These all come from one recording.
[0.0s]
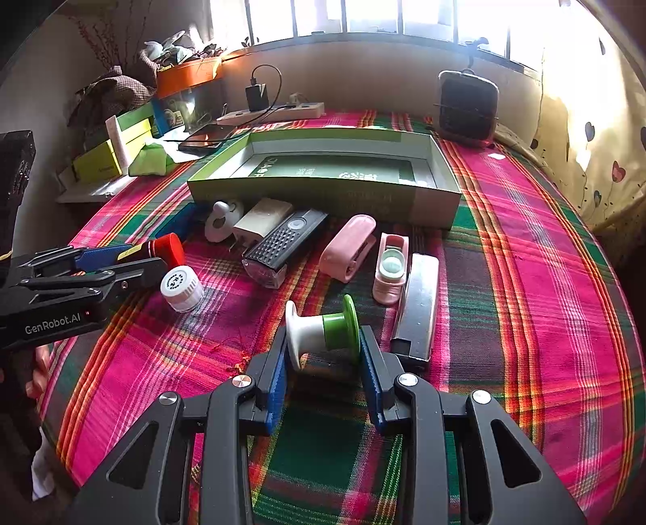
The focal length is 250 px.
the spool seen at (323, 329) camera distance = 104mm
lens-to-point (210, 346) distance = 129mm
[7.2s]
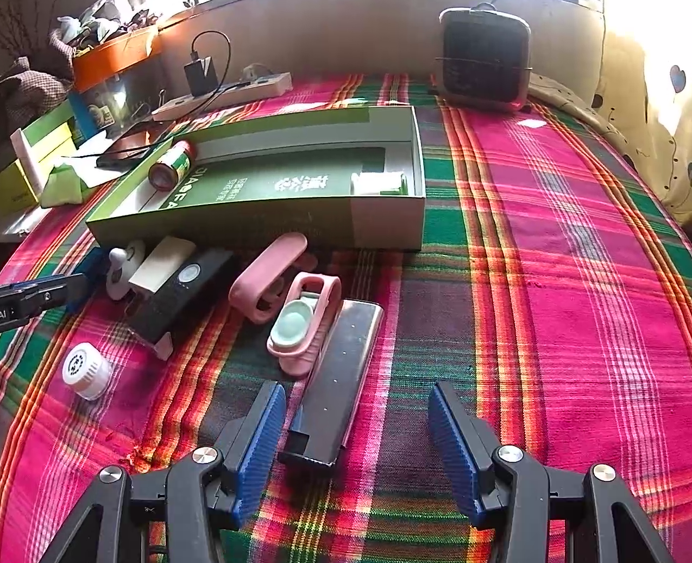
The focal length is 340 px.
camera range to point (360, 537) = 90mm
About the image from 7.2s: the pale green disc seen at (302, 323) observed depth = 132mm
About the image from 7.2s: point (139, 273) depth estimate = 170mm
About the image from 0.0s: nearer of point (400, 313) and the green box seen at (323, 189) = point (400, 313)
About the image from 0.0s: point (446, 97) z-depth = 305mm
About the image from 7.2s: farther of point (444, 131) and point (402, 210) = point (444, 131)
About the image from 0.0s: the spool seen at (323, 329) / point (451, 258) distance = 115mm
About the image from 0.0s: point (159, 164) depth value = 308mm
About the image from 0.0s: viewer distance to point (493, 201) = 213mm
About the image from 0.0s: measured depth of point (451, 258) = 162mm
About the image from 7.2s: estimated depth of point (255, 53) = 541mm
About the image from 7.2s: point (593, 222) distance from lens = 190mm
